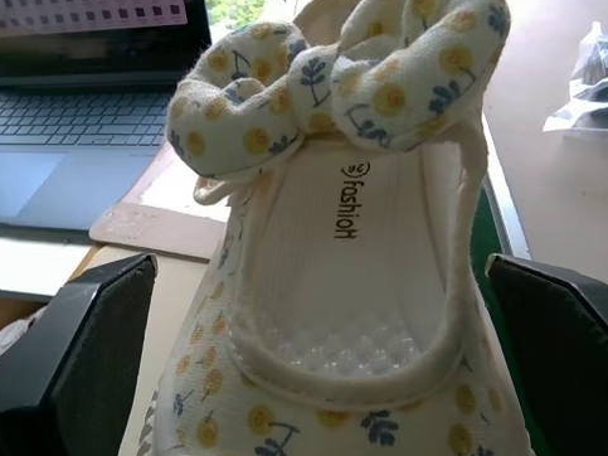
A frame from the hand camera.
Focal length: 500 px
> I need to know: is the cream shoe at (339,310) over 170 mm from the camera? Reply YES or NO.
NO.
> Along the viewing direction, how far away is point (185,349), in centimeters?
10.2 cm.
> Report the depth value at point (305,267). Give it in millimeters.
107 mm.
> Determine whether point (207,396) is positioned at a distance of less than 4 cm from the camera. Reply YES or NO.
NO.
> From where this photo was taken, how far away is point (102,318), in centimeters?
7.3 cm.
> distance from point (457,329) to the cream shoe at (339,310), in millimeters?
24 mm.
